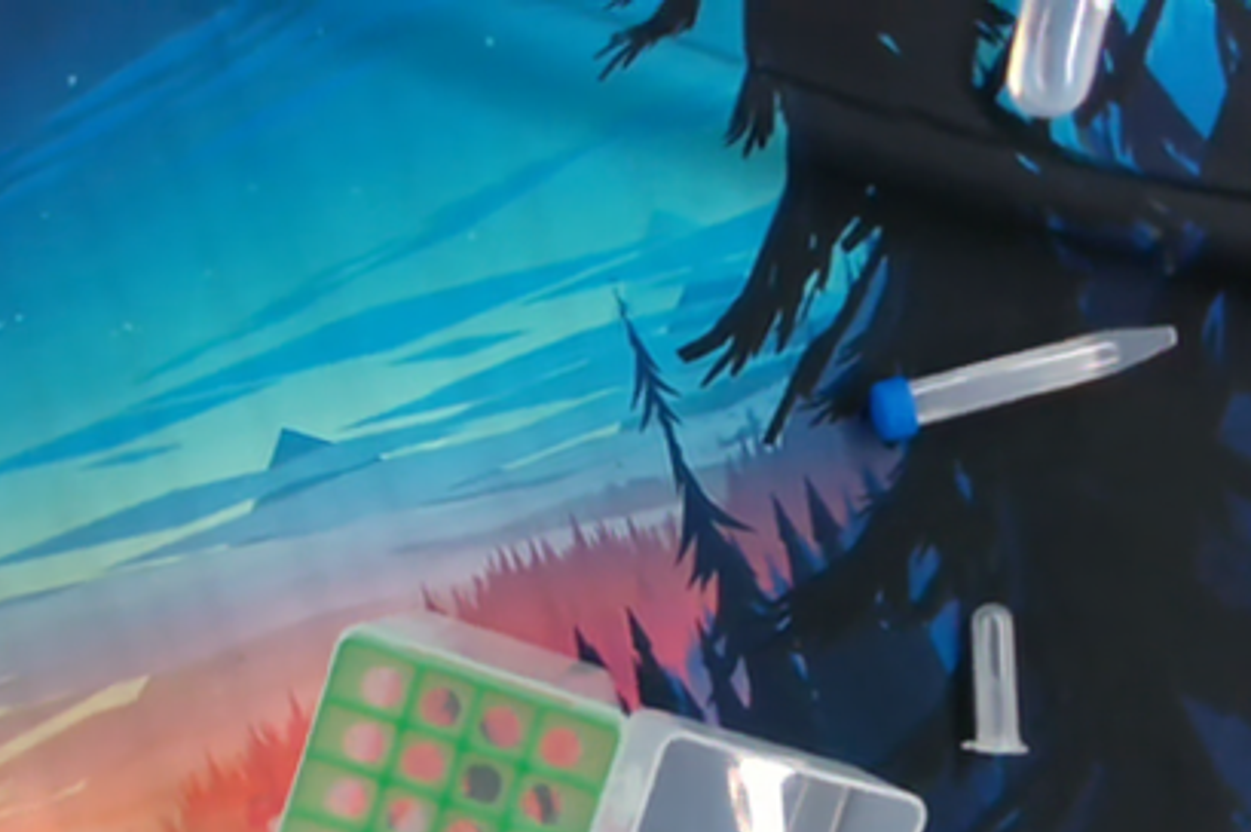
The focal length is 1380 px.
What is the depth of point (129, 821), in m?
0.537
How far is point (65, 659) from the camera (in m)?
0.536
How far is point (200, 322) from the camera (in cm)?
52.4
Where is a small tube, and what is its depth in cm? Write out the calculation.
Location: (998, 686)
Edge pixels: (995, 604), (995, 754)
Apparent span = 754 - 604 = 150 px
Actual span ~ 5.4 cm
Distance = focal length * actual span / apparent span = 1380 * 5.4 / 150 = 49.7 cm
